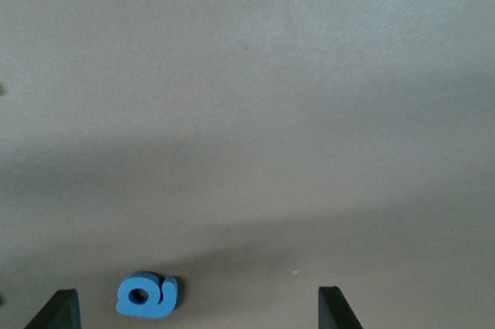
(1) How wide does the hand have to open to take the blue letter located at 142,297? In centimetres, please. A rough figure will do. Tell me briefly.
Solution: Width-wise, the blue letter located at 142,297 comes in at 3 cm.
(2) So how far away from us is the blue letter located at 142,297 in this picture? In centimetres, please. A rough figure will do. Tell me briefly.
Solution: From the viewpoint of this photo, the blue letter located at 142,297 is 23 cm away.
